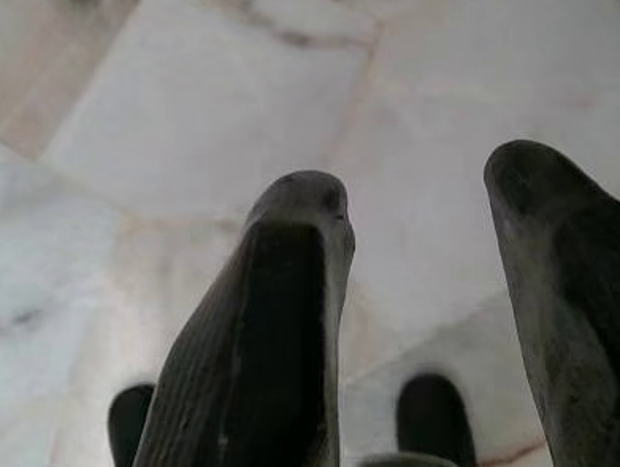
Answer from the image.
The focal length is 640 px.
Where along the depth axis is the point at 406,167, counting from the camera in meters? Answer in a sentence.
The distance from the camera to the point at 406,167 comes out to 0.648 meters.
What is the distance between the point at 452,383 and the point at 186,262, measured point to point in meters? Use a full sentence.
Measured point to point, the point at 452,383 and the point at 186,262 are 0.293 meters apart.
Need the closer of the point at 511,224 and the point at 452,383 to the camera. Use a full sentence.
From the camera's viewpoint, the closer of the point at 511,224 and the point at 452,383 is the point at 511,224.
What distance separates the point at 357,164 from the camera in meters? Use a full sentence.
In camera coordinates, the point at 357,164 has a depth of 0.657 meters.
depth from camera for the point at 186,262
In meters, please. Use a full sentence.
The point at 186,262 appears at a camera distance of 0.676 meters.
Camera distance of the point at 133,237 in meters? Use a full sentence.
The camera sees the point at 133,237 at a depth of 0.688 meters.
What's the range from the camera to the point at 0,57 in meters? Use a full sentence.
By my estimate, the point at 0,57 is 0.736 meters from the camera.
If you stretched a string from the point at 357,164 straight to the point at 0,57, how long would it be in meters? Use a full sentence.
Taking depth into account, the point at 357,164 and the point at 0,57 are 0.432 meters apart.
